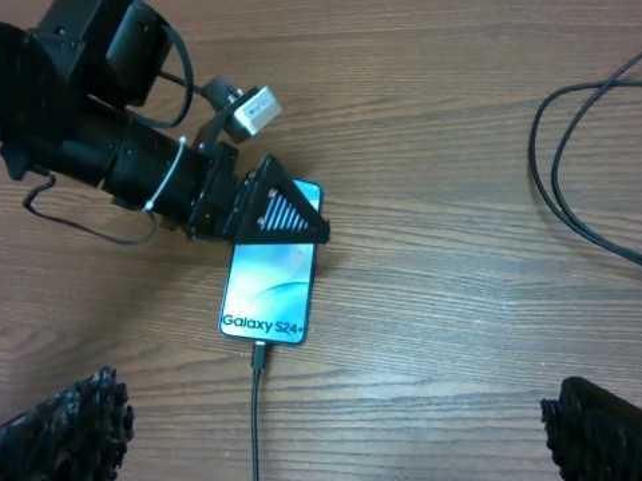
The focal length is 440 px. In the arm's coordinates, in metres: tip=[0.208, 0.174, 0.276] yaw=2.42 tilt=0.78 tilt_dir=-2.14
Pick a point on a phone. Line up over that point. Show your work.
Phone: pixel (273, 267)
Where the gripper would land: (400, 394)
Offset right in the picture ~ -0.113 m
Offset up in the picture ~ 0.111 m
Picture right, in the arm's axes = (cos(yaw), sin(yaw)) = (cos(2.42), sin(2.42)) = (-0.751, 0.661)
Picture up, in the arm's axes = (-sin(yaw), cos(yaw)) = (-0.661, -0.751)
Move = offset right * picture right + offset up * picture up = -0.113 * (-0.751, 0.661) + 0.111 * (-0.661, -0.751) = (0.011, -0.158) m
New position = tip + move = (0.208, 0.174) + (0.011, -0.158) = (0.219, 0.016) m
Distance to move = sqrt(0.011**2 + (-0.158)**2) = 0.158 m
Lined up already (within 0.02 m)? 0.158 >= 0.02, so no
